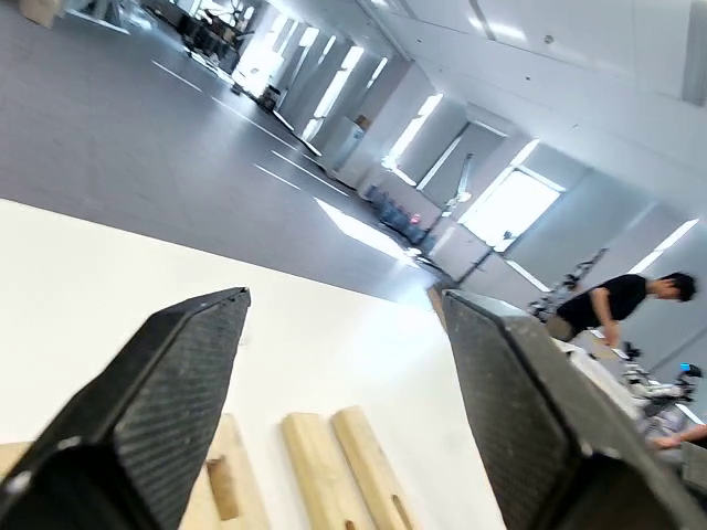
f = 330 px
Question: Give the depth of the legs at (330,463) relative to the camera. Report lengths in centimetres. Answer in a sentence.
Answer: In this image, the depth of the legs at (330,463) is roughly 28.5 centimetres.

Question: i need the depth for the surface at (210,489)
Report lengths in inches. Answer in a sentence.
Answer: From the lens, the surface at (210,489) is about 8.3 inches away.

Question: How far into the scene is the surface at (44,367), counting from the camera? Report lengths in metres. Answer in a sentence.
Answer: The distance between the lens and the surface at (44,367) is 0.224 metres.

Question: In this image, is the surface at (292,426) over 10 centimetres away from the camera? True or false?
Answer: true

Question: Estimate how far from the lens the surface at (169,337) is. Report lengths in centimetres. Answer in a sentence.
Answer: Measured from the camera, the surface at (169,337) is 6.4 centimetres away.

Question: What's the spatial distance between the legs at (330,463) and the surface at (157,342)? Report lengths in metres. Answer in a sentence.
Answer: The legs at (330,463) and the surface at (157,342) sit about 0.265 metres from each other.

